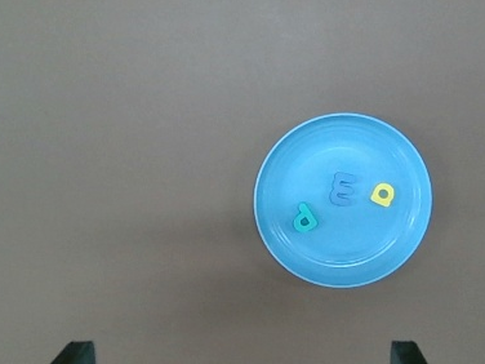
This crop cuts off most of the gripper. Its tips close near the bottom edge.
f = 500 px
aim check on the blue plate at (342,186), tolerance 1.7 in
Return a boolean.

false

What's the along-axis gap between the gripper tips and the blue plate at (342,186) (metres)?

0.405 m

